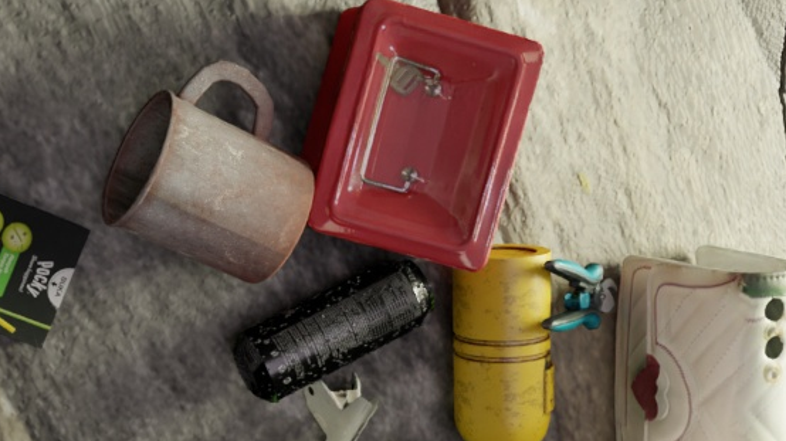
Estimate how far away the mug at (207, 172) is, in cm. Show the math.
Edge pixels: (125, 132), (310, 212)
True span ≈ 12.6 cm
Span in the image = √((310 - 125)² + (212 - 132)²) = 202 px
Focal length ≈ 1300 px
Distance = focal length × true span / span in the image = 1300 × 12.6 / 202 = 81.1 cm
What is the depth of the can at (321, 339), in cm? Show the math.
Edge pixels: (241, 375), (427, 279)
True span ≈ 14.2 cm
Span in the image = √((427 - 241)² + (375 - 279)²) = 209 px
Distance = focal length × true span / span in the image = 1300 × 14.2 / 209 = 88.3 cm
